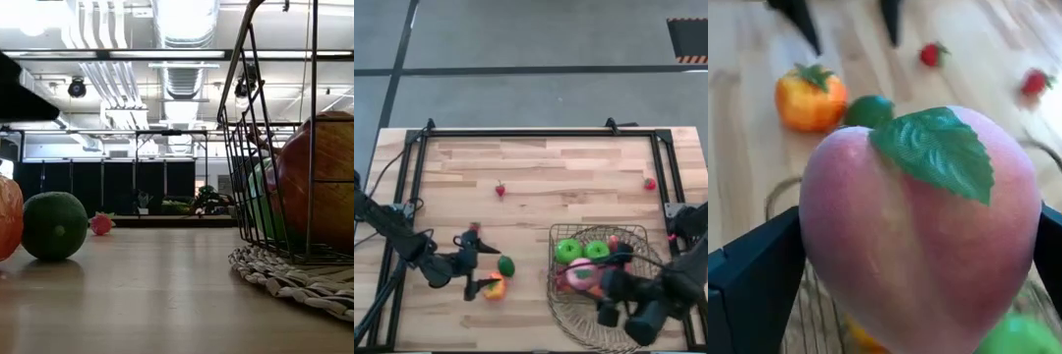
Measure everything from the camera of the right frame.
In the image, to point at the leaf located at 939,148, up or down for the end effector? up
